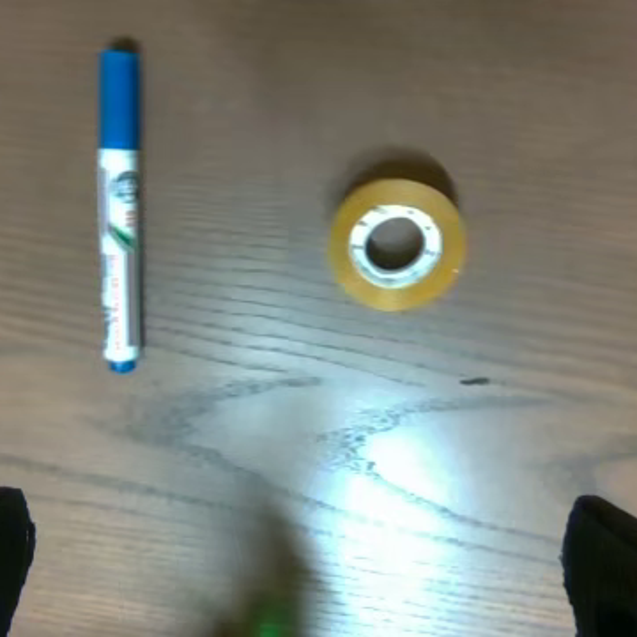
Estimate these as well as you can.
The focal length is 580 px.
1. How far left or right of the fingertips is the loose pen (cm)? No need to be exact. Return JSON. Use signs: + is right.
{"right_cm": -7}
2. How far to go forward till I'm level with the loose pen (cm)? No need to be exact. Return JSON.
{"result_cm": 17}
